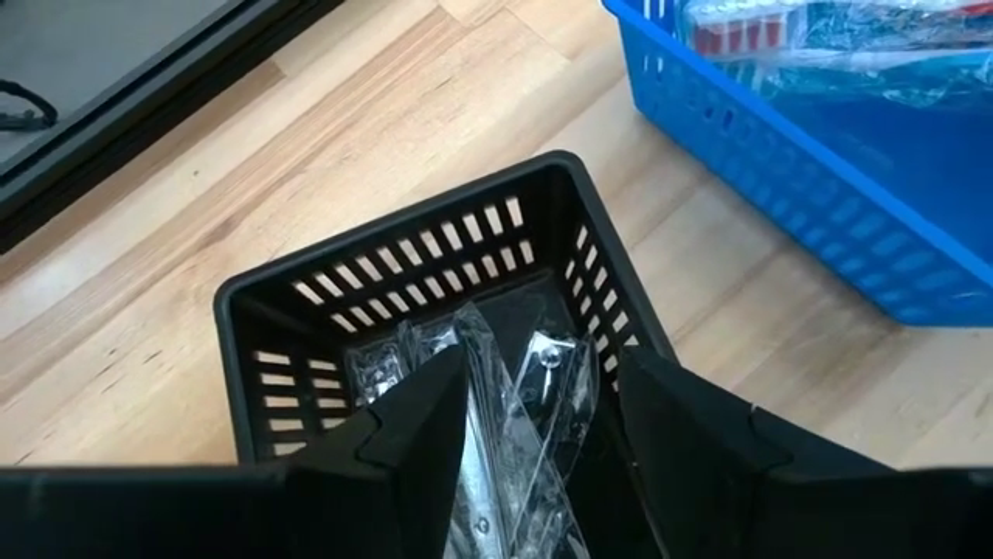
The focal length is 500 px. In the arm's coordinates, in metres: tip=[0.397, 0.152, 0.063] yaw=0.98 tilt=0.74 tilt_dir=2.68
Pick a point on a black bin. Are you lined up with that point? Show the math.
Black bin: pixel (419, 295)
Where the gripper would land, going straight down: (553, 407)
Gap right in the picture ≈ -0.046 m
Gap up in the picture ≈ 0.041 m
Picture right, in the arm's axes = (cos(yaw), sin(yaw)) = (cos(0.98), sin(0.98)) = (0.557, 0.830)
Picture up, in the arm's axes = (-sin(yaw), cos(yaw)) = (-0.830, 0.557)
Move = gap right · picture right + gap up · picture up = -0.046 · (0.557, 0.830) + 0.041 · (-0.830, 0.557) = (-0.060, -0.015) m
New position = tip + move = (0.397, 0.152) + (-0.060, -0.015) = (0.337, 0.137) m
Length of the move = √((-0.060)² + (-0.015)²) = 0.062 m
Lined up (within 0.02 m)? 0.062 ≥ 0.02, so no
